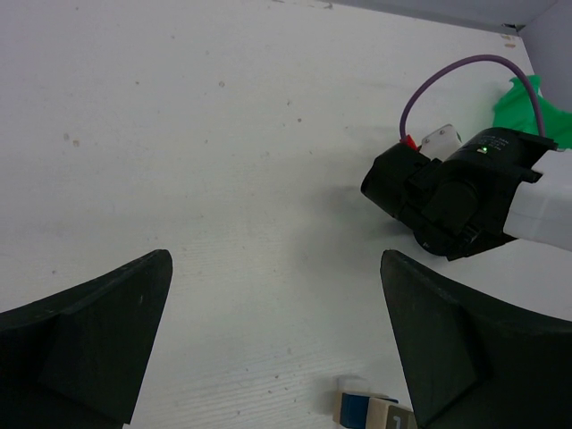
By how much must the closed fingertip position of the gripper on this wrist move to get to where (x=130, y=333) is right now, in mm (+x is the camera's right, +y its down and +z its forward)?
(-45, 14, -35)

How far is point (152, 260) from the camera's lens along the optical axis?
13.2cm

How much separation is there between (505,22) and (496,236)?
0.670m

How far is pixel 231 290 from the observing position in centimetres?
37.5

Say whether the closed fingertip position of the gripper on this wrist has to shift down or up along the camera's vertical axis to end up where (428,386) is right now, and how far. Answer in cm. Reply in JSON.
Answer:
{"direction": "down", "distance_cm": 2.4}

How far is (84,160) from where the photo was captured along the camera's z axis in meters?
0.357

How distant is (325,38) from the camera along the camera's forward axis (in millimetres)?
520

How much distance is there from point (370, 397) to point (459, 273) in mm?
236

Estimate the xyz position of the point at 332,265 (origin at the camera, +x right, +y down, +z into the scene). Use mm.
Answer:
(50, 59, 427)

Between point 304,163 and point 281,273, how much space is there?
146 millimetres

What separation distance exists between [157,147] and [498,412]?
39.0 centimetres

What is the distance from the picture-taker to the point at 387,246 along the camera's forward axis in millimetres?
461

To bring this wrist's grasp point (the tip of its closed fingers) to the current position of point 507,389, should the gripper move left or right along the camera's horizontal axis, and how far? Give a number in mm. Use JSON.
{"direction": "right", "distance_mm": 47}

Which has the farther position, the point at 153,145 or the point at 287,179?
the point at 287,179

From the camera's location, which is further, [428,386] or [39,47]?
[39,47]

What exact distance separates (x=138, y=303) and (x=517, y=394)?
110 mm

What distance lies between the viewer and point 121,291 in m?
0.108

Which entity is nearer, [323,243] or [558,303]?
[323,243]

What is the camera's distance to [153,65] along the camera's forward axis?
0.412m

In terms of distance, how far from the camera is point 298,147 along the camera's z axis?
1.482ft

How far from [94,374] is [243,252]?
29.6 centimetres

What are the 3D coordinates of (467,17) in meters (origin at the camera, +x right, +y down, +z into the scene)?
(0.354, -0.402, 0.692)

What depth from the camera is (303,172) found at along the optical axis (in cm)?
44.4

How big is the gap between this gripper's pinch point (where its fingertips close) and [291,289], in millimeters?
258

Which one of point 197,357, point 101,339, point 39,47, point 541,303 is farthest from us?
point 541,303

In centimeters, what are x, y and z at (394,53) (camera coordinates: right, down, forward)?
(16.8, -26.8, 56.5)

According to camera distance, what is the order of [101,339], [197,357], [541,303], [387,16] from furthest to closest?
[387,16], [541,303], [197,357], [101,339]
